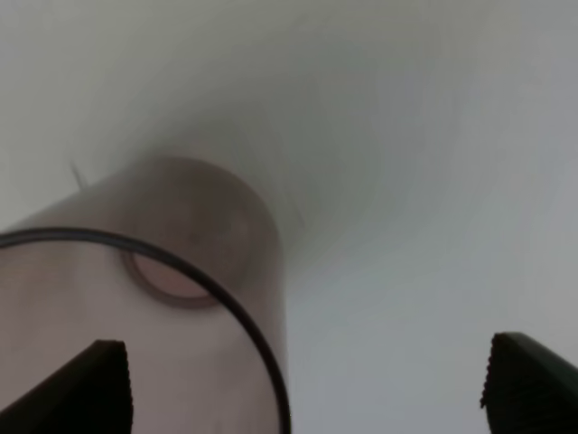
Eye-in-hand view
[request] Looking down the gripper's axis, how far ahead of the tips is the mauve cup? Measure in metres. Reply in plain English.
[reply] 0.056 m forward.
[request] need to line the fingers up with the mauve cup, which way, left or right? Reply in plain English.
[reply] Going by the photo, left.
